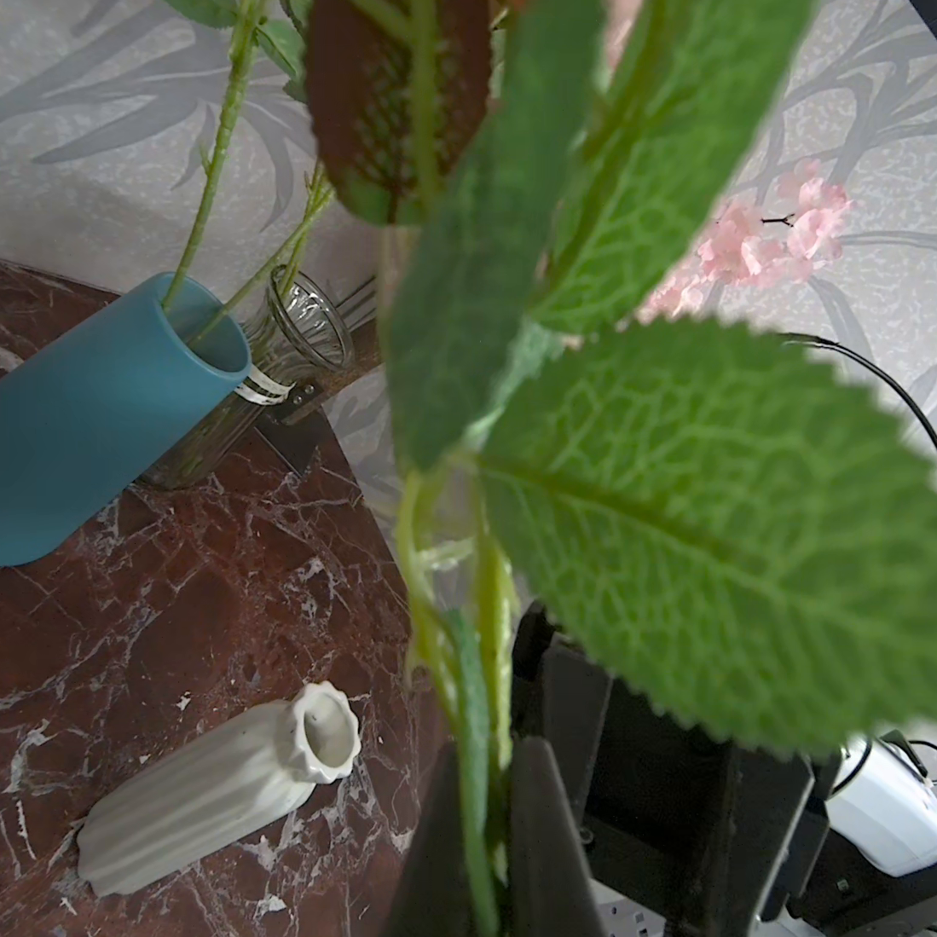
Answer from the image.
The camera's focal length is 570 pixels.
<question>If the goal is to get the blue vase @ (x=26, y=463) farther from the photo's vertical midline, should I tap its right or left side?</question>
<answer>Right.</answer>
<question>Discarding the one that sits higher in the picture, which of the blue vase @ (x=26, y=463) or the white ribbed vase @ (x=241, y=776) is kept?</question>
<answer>The white ribbed vase.</answer>
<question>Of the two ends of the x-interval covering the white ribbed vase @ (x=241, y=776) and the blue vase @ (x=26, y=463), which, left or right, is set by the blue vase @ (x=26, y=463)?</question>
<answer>Left.</answer>
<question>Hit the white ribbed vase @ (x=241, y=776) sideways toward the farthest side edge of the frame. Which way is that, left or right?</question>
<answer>Right.</answer>
